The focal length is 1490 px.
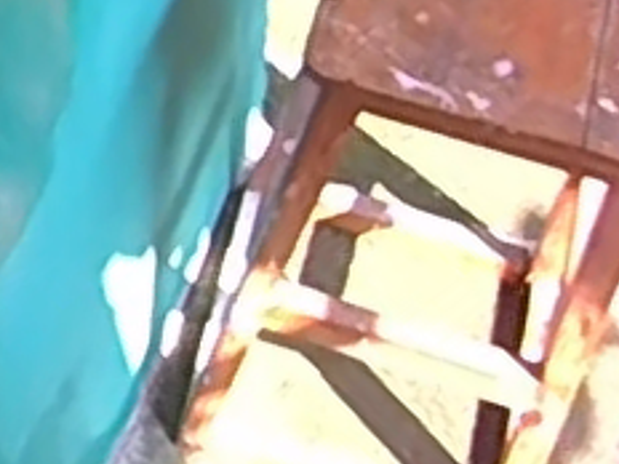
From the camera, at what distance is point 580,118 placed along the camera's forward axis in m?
1.049

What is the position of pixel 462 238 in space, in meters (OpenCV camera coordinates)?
(0.180, 0.007, 1.799)

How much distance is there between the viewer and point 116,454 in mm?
1622

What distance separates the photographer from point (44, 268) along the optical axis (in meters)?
1.129

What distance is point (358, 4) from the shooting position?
1.069 meters

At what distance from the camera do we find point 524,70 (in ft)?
3.487

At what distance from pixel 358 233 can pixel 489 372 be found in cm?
44.7

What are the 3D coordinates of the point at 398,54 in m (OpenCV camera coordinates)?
(0.062, -0.125, 1.058)

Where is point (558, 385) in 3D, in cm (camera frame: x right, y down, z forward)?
(22.0, 13.6, 136.5)

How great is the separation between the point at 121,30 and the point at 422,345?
1.490ft

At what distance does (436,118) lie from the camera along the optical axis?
1.068 m

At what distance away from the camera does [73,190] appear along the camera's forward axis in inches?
44.57

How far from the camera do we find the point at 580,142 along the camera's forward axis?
1042 mm

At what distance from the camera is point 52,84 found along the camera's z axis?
3.157 feet
